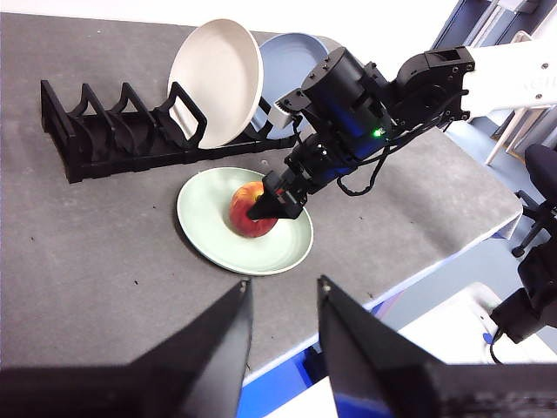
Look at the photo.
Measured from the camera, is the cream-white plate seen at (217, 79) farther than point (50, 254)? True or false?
True

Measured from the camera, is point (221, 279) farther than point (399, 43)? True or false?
False

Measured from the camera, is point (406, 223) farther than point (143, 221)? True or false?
True

